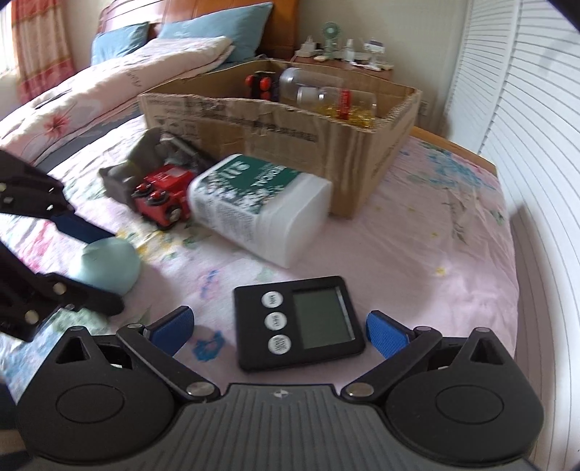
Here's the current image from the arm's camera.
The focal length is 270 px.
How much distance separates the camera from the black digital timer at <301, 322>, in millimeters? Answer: 143
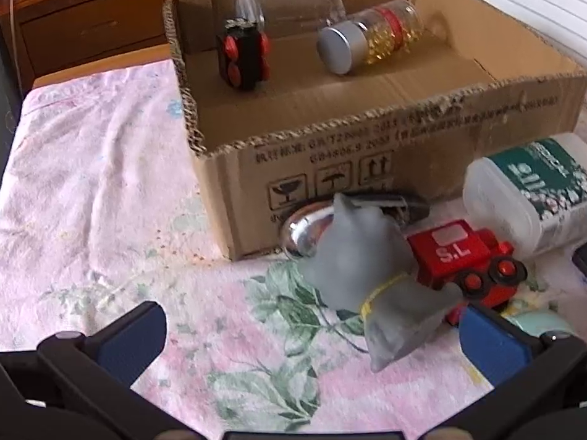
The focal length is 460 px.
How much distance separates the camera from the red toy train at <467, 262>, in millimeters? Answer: 212
